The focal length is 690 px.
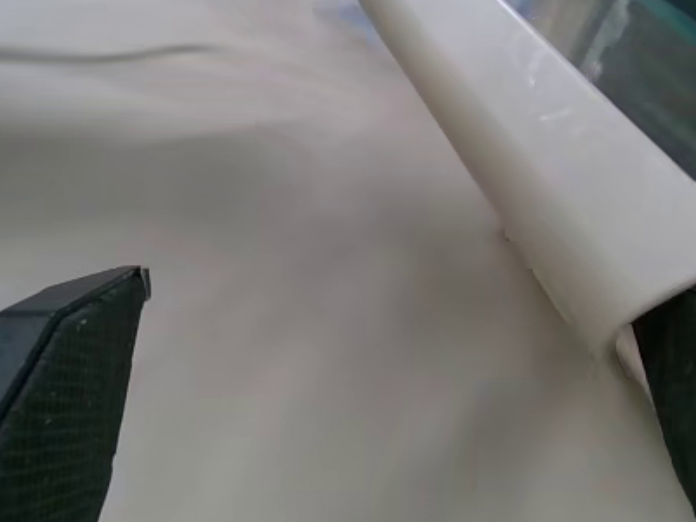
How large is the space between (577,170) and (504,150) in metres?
0.02

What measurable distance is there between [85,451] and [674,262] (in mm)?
74

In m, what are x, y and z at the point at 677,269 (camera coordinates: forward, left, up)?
(0.084, -0.041, -0.001)

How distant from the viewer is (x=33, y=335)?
7.3cm

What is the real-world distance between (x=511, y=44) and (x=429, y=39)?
0.02 m

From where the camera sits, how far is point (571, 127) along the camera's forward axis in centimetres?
10.8

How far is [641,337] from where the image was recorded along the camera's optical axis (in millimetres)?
95

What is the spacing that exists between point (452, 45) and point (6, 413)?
105mm

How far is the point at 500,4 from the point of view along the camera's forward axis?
133 millimetres

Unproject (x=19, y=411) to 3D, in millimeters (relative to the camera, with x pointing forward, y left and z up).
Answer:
(65, 31, -14)

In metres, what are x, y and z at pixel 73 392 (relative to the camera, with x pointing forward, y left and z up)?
(0.075, 0.030, -0.014)

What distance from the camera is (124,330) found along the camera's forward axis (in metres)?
0.09

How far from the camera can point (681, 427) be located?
0.08m

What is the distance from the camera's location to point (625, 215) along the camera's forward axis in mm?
95

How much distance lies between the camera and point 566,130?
108 millimetres

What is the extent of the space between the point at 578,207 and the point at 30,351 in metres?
0.07

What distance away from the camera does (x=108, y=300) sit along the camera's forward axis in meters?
0.09

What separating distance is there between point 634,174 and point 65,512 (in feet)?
0.28
